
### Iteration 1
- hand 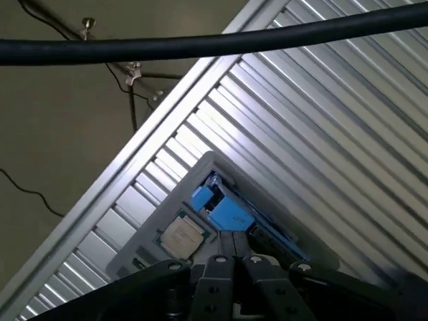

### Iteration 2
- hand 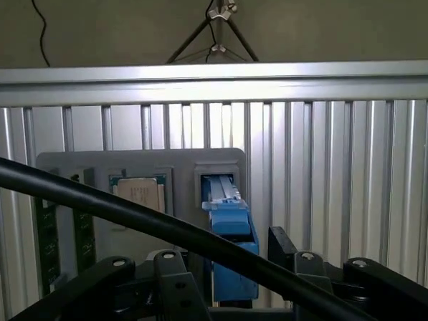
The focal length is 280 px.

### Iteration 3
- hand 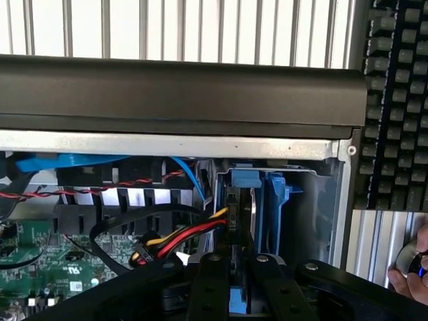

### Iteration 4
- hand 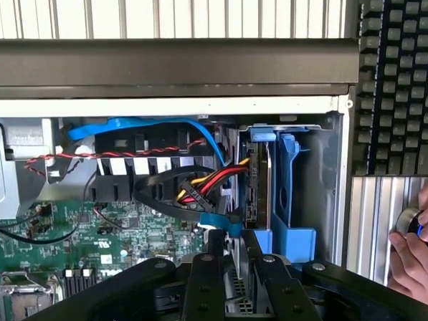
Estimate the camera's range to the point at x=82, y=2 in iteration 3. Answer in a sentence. That's 29.5 centimeters.
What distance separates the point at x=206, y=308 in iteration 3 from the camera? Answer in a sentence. It's about 7.2 centimeters away.

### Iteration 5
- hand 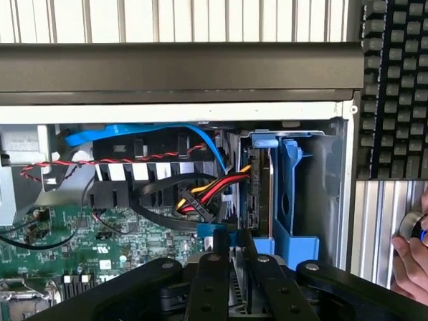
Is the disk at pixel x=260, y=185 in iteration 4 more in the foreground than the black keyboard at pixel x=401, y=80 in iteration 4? Yes.

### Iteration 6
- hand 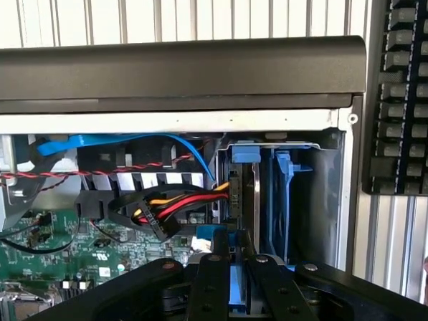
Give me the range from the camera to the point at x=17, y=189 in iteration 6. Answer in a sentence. Its depth is about 17.4 centimeters.
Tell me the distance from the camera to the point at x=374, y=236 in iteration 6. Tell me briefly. About 32.9 centimeters from the camera.
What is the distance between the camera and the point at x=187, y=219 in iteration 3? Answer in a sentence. It's roughly 23.5 centimeters from the lens.
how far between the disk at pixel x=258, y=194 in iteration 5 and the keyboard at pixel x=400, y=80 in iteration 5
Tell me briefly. approx 24.3 centimeters
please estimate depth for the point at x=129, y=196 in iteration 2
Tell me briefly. 26.1 centimeters, roughly.
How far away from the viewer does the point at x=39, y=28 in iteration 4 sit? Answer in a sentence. I'd estimate 32.6 centimeters.
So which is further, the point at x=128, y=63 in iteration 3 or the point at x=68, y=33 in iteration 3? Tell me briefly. The point at x=68, y=33 in iteration 3, I'd say.
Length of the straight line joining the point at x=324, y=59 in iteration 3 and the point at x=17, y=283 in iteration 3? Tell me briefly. approx 42.6 centimeters
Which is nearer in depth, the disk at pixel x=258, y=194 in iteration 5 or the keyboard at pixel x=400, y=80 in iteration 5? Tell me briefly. Should be the disk.
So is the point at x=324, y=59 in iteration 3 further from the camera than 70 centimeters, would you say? No.
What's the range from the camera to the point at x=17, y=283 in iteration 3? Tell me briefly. 31.0 centimeters, roughly.
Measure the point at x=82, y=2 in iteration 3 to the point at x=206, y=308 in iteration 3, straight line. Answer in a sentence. They're about 33.3 centimeters apart.
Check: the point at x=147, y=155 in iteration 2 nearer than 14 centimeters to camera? No.
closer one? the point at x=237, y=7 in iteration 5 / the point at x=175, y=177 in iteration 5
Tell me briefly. The point at x=175, y=177 in iteration 5, it seems.
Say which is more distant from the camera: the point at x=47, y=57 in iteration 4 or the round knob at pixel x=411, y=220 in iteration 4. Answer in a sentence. My answer is the round knob at pixel x=411, y=220 in iteration 4.
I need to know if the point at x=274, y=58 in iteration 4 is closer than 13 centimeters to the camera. No.
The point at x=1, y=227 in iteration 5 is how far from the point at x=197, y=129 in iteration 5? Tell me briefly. 28.4 centimeters or so.
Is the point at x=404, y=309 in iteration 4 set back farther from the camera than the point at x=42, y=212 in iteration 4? No.
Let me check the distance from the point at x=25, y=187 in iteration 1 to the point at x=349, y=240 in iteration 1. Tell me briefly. 135.8 centimeters or so.
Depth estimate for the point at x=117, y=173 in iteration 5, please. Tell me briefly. 24.9 centimeters from the camera.
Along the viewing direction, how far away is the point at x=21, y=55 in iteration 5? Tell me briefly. Roughly 16.3 centimeters.
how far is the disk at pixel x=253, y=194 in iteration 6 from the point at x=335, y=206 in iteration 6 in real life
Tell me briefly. Roughly 5.0 centimeters.
